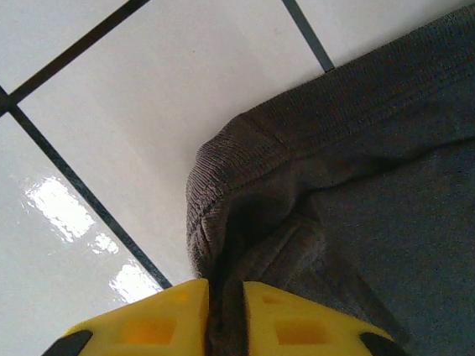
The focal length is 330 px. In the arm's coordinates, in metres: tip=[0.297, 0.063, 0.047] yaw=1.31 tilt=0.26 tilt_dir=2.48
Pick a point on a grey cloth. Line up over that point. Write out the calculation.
Grey cloth: at (341, 195)
Where the gripper would land: (225, 296)
Offset right in the picture ≈ 0.045 m
Offset up in the picture ≈ 0.020 m
Picture right, in the arm's axes = (cos(yaw), sin(yaw)) = (cos(1.31), sin(1.31)) = (0.258, 0.966)
Picture up, in the arm's axes = (-sin(yaw), cos(yaw)) = (-0.966, 0.258)
Move = offset right × picture right + offset up × picture up = 0.045 × (0.258, 0.966) + 0.020 × (-0.966, 0.258) = (-0.008, 0.049) m
Target = tip + move = (0.297, 0.063) + (-0.008, 0.049) = (0.289, 0.112) m
Distance to move = √((-0.008)² + 0.049²) = 0.050 m
Lined up already (within 0.02 m)? 0.050 ≥ 0.02, so no
